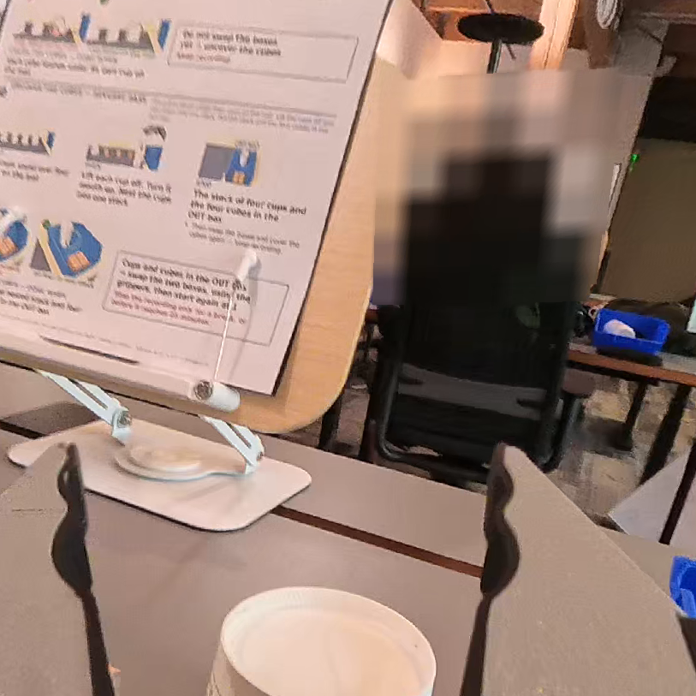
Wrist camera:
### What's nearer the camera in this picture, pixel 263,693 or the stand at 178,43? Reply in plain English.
That would be pixel 263,693.

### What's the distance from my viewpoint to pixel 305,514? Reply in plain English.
Close to 53.9 cm.

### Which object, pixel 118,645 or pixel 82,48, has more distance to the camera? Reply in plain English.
Farther: pixel 82,48

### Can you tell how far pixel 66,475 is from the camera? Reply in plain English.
I'd say 11.3 cm.

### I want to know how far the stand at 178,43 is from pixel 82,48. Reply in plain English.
About 7.4 cm.

